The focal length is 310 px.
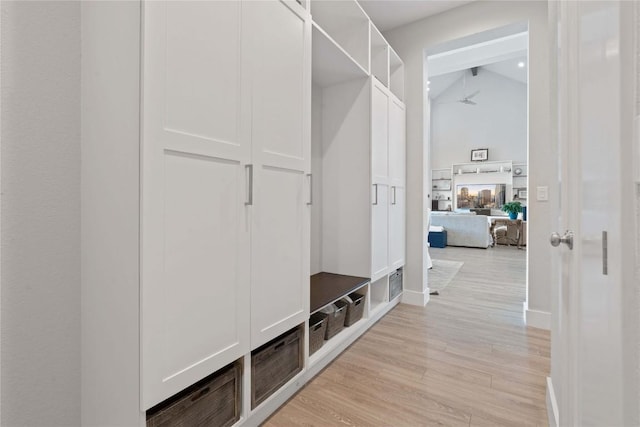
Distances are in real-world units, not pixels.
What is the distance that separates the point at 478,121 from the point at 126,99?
11295 mm

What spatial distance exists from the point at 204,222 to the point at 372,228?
1677mm

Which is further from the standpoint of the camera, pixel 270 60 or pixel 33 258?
pixel 270 60

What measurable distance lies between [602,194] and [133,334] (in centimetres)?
134

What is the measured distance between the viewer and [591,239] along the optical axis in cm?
79

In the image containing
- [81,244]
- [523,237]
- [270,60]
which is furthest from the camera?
[523,237]

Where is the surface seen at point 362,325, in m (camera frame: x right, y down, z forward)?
(0.34, 0.90, 2.54)

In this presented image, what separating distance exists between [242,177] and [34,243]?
2.50 feet

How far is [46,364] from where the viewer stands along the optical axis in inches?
44.9

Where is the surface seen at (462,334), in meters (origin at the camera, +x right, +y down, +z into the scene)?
(1.16, 0.99, 2.57)

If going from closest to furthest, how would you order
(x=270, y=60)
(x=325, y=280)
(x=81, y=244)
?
(x=81, y=244)
(x=270, y=60)
(x=325, y=280)

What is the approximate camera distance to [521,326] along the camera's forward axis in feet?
8.98

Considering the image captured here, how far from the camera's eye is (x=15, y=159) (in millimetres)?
1059

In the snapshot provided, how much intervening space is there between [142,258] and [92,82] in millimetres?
711

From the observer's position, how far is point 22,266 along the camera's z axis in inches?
42.4

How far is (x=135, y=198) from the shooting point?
100cm

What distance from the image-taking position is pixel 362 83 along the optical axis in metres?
2.65

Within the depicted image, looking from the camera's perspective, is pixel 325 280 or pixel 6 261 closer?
pixel 6 261

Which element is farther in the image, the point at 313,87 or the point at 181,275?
the point at 313,87

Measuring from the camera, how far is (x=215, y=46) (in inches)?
48.4

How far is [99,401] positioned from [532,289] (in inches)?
124

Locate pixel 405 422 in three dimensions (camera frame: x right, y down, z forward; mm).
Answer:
(417, 1020, 1537)

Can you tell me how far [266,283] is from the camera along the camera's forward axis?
1.51 meters
